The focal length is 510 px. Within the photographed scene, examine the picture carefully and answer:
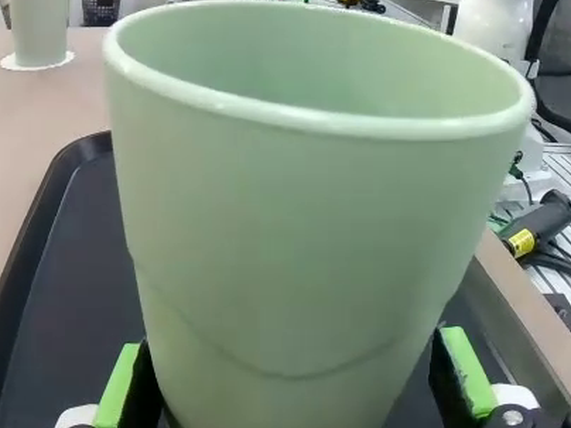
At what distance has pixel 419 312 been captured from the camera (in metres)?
0.08

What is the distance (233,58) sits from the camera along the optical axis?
118mm

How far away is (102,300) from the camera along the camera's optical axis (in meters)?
0.23

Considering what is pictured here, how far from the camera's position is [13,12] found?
1.648 ft

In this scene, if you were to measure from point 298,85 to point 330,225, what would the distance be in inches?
2.63

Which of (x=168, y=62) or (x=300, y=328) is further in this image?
(x=168, y=62)

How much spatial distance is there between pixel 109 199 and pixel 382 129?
27.2cm

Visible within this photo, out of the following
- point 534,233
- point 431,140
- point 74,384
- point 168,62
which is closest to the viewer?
point 431,140

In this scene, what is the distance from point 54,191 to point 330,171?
0.926ft

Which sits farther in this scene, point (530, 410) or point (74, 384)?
point (74, 384)

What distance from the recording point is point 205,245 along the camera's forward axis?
7.3 cm

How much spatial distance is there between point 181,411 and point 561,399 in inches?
6.61

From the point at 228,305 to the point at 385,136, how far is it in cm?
3.7

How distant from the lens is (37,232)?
26.1 centimetres

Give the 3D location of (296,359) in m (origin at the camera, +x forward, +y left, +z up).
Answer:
(0.084, -0.002, -0.024)

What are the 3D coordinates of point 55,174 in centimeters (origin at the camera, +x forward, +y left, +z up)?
(31.4, 15.1, 2.4)

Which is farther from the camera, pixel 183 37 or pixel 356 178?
pixel 183 37

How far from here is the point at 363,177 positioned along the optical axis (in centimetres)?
6.2

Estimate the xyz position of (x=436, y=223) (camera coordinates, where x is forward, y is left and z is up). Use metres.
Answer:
(0.071, -0.021, -0.002)

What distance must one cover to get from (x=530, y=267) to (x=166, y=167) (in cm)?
58.4

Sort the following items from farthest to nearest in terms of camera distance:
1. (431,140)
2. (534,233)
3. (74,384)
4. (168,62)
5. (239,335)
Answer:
1. (534,233)
2. (74,384)
3. (168,62)
4. (239,335)
5. (431,140)

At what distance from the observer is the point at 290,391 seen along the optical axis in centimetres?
9.0

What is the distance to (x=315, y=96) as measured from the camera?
0.12 m
